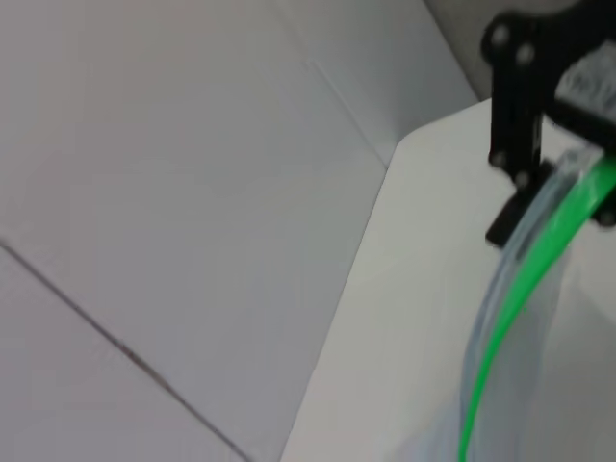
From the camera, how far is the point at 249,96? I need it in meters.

0.530 m

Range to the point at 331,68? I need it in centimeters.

64.7 cm

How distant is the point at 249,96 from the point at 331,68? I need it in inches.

6.0 in

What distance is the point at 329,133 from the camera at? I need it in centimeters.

61.7 cm

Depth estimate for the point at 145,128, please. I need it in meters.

0.431 m

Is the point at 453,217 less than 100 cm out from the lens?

Yes

